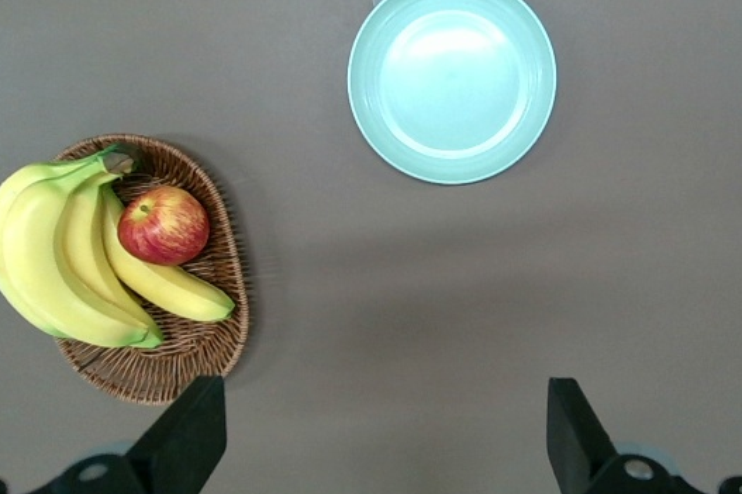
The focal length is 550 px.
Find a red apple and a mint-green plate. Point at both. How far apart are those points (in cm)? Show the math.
Red apple: at (162, 227), depth ≈ 48.7 cm
Mint-green plate: at (451, 58), depth ≈ 52.9 cm
Offset across the image ≈ 30.6 cm
Depth offset = 52.9 − 48.7 = 4.2 cm
Straight-line distance = √(offset across the image² + depth offset²) = √(30.6² + 4.2²) = 30.9 cm
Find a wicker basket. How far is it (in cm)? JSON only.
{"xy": [138, 375], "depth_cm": 56.2}
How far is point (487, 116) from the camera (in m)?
0.535
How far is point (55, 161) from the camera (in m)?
0.521
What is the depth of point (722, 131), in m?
0.541
